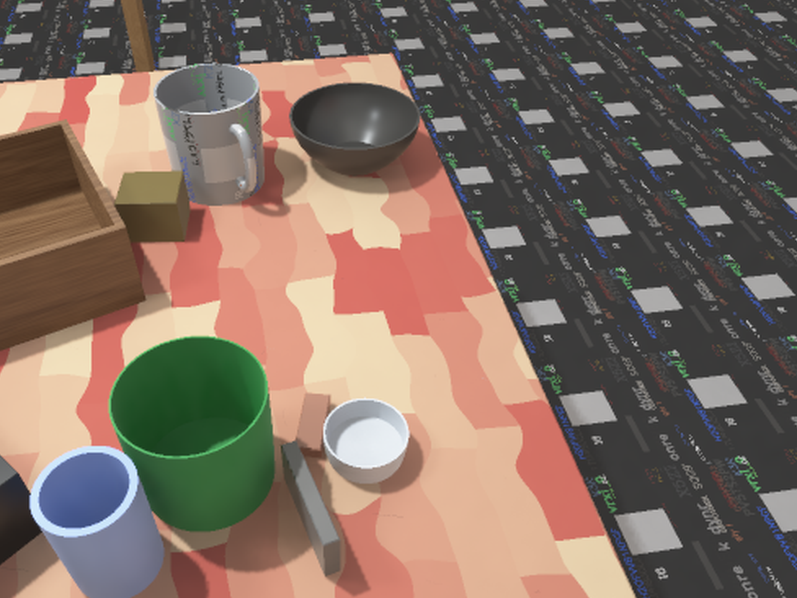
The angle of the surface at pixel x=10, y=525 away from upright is 0 degrees.
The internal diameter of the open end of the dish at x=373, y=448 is 2.1 inches.
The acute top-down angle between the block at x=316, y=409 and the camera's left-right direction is 86 degrees.
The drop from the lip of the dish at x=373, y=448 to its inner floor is 0.7 inches.
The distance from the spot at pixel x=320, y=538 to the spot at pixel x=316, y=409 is 4.7 inches.
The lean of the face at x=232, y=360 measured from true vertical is 0 degrees.
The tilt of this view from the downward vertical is 47 degrees.
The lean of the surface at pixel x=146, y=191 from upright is 90 degrees.
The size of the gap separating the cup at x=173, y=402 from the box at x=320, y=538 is 0.2 inches.
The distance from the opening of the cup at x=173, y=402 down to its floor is 3.2 inches.
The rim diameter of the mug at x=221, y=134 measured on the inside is 3.5 inches.
